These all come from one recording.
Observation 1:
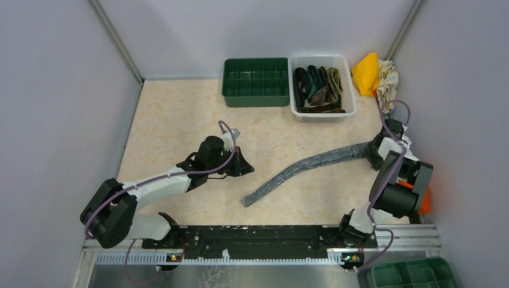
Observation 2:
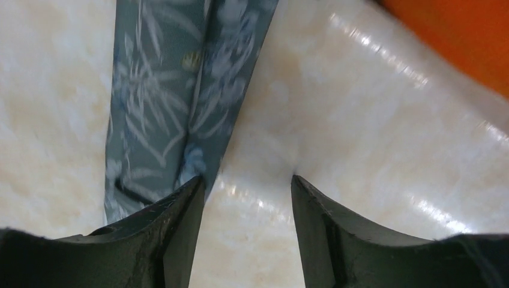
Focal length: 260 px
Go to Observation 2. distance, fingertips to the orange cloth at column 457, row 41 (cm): 11.4
